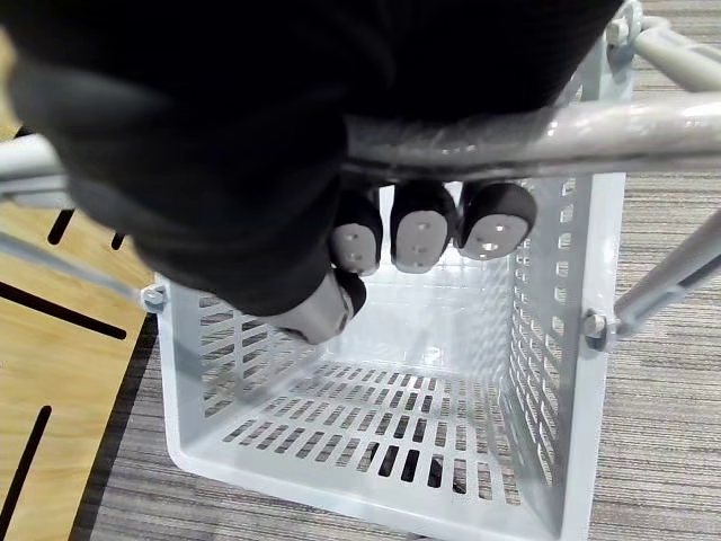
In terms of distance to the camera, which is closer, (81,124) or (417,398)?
(81,124)

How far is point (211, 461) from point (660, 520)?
65.5 cm

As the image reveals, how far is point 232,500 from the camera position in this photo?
60.0cm

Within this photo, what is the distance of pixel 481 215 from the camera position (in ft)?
0.28

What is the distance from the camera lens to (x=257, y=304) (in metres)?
0.08

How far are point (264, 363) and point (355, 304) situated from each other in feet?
0.78

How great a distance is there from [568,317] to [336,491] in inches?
7.15

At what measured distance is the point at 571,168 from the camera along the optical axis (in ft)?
0.20

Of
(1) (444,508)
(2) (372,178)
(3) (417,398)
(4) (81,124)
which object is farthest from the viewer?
(3) (417,398)

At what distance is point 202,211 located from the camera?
53 mm

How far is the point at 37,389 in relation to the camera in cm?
46.9

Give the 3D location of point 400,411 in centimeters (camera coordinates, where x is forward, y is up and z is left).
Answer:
(31.4, -11.9, -4.5)

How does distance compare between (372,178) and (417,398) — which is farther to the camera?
(417,398)

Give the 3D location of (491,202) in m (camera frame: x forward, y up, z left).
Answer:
(0.083, 0.020, -0.034)

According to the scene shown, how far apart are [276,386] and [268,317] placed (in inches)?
10.69

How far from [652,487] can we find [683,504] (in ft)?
0.15

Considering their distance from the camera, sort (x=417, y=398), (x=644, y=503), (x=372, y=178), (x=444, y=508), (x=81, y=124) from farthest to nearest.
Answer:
(x=644, y=503) > (x=417, y=398) > (x=444, y=508) > (x=372, y=178) > (x=81, y=124)

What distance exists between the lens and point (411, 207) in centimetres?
8.2

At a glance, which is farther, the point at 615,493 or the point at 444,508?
the point at 615,493

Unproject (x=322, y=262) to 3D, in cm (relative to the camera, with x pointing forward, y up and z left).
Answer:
(8.0, 0.5, 0.7)

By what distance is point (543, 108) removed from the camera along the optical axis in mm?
60

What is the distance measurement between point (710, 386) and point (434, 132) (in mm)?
732

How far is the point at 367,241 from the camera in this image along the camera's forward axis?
0.303ft
